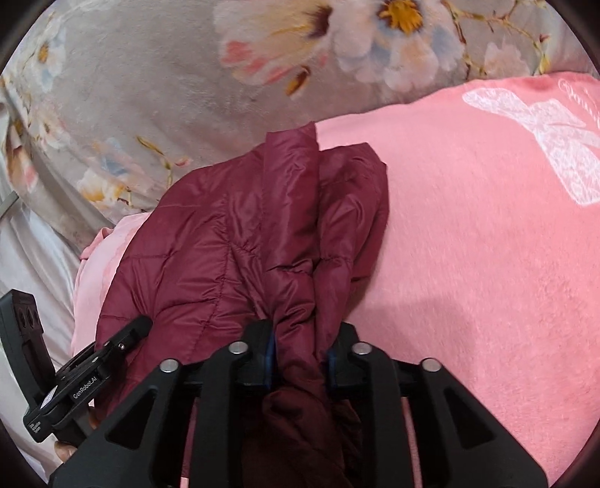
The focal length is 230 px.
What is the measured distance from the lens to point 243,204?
15.1 cm

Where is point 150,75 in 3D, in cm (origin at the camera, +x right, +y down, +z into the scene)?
(-22.3, -25.2, 21.8)

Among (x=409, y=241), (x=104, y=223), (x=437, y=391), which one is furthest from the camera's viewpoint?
(x=104, y=223)

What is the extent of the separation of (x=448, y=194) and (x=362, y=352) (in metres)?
0.14

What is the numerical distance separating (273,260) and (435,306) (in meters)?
0.10

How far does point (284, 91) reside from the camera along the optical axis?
11.11 inches

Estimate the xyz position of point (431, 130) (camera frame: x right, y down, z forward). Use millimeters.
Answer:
(148, -129, 206)

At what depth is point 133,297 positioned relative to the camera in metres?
0.16

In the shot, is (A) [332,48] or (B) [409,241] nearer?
(B) [409,241]

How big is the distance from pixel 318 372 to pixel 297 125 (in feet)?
1.16

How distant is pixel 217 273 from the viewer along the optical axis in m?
0.14

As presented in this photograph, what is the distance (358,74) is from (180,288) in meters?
0.35

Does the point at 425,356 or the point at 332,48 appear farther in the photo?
the point at 332,48

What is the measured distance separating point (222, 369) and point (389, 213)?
159 millimetres

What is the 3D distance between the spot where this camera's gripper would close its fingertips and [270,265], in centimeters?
3.6

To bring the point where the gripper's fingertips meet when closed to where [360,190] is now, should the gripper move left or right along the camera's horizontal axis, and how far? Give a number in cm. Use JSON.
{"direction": "right", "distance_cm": 3.6}

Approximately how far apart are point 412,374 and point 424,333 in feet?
0.17

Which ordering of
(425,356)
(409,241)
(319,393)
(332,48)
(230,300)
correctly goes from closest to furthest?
1. (319,393)
2. (425,356)
3. (230,300)
4. (409,241)
5. (332,48)

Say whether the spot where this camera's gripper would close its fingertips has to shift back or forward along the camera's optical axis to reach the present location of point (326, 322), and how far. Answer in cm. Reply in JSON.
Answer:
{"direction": "back", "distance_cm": 3.5}

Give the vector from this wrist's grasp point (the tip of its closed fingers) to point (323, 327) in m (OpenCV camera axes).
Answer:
(0.009, -0.001, -0.036)

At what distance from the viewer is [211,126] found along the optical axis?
1.047 feet

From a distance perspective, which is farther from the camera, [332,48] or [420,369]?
[332,48]

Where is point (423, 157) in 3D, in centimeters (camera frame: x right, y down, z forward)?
(11.7, -8.3, 18.6)

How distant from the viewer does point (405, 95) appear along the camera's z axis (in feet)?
0.94

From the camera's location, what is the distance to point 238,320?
0.12 meters

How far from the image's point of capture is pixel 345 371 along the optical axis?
0.235 ft

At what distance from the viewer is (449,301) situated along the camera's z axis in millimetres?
113
